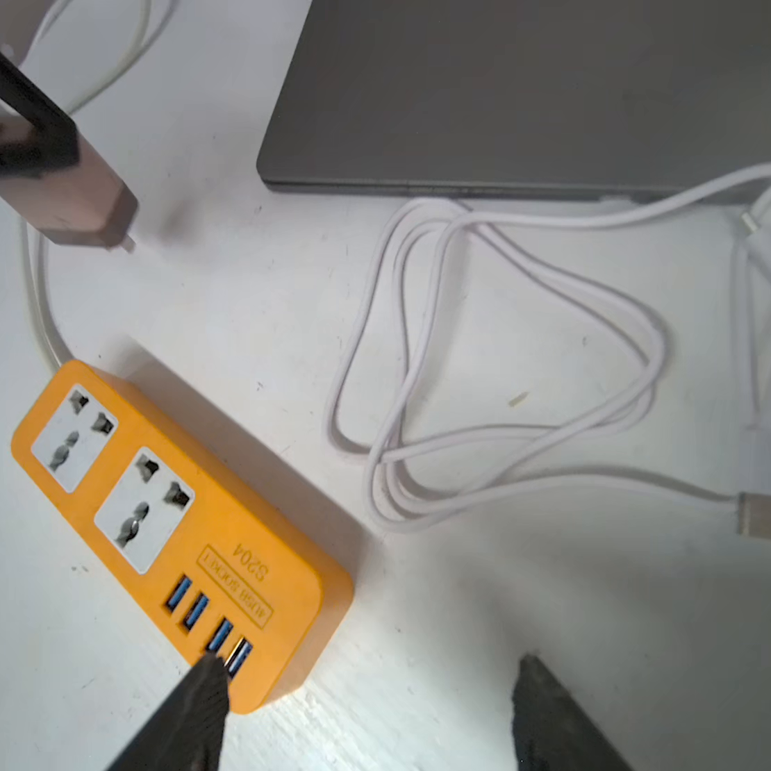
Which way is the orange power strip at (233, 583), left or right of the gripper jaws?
left
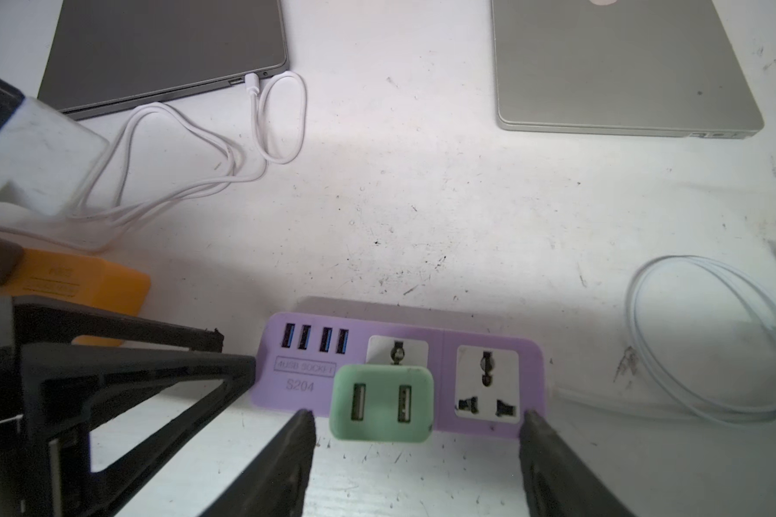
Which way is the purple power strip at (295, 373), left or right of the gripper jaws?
left
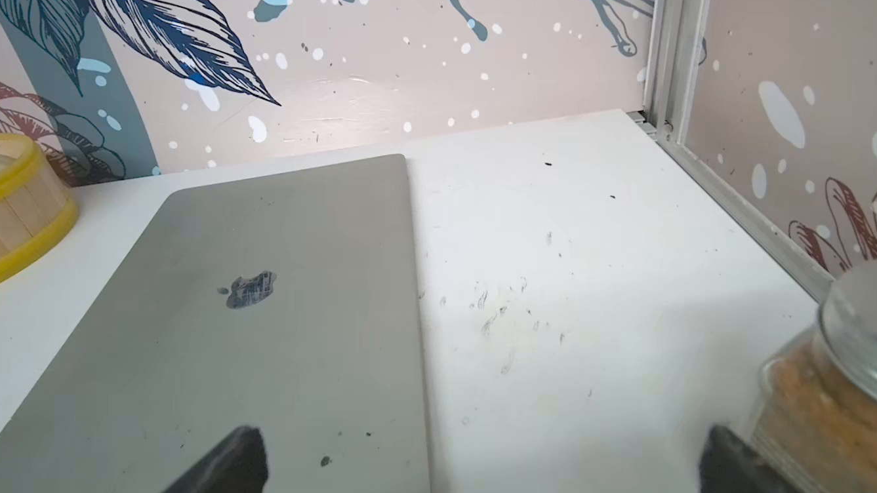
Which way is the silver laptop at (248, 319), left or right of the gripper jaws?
left
